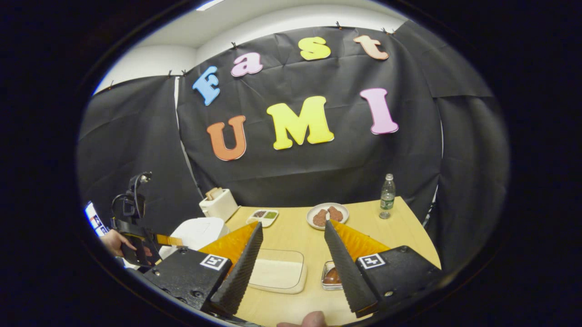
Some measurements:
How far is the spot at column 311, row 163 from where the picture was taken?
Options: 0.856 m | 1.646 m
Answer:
0.856 m
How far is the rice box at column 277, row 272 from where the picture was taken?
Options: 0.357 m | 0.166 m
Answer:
0.357 m
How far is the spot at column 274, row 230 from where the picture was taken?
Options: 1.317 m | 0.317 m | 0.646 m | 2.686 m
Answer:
0.646 m
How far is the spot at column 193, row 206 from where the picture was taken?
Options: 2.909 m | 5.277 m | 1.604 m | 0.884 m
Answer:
0.884 m
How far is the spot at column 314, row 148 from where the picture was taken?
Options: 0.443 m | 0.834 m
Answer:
0.834 m
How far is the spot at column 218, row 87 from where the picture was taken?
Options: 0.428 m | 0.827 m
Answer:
0.827 m
